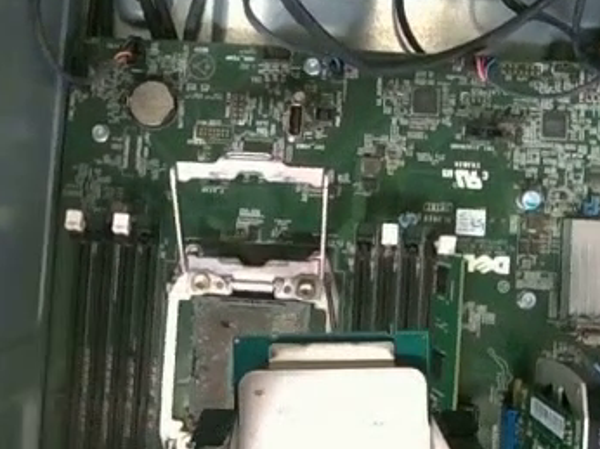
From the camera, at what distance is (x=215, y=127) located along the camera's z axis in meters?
0.308

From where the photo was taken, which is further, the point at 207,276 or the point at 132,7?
the point at 132,7

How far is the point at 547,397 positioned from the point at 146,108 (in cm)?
20.4

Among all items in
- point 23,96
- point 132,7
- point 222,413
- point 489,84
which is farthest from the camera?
point 132,7

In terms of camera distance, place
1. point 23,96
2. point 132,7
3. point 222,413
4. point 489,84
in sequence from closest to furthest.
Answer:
1. point 222,413
2. point 23,96
3. point 489,84
4. point 132,7

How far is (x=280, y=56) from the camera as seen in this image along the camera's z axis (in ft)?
1.002

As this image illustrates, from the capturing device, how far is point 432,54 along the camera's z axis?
0.983 feet

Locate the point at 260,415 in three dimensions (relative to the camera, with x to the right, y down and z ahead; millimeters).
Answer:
(-9, 42, 156)

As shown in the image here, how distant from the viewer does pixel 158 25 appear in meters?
0.317

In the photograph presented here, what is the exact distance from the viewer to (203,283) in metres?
0.303

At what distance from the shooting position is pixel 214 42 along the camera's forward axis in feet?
1.010

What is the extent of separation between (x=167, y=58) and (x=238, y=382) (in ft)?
0.633

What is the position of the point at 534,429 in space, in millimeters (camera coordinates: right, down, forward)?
(91, 79, 273)

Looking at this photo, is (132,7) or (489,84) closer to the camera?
(489,84)

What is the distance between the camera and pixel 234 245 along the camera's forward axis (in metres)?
0.309

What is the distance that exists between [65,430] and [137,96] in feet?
0.497

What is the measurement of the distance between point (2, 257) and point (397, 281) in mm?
162

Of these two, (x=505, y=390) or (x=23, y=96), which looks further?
(x=505, y=390)

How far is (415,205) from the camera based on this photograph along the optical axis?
307 mm

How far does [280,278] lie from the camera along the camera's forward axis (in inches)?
11.89

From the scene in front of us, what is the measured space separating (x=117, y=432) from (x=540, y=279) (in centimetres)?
19.8

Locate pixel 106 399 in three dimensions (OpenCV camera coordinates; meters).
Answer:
(-0.085, 0.077, 0.309)

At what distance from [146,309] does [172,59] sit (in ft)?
0.369
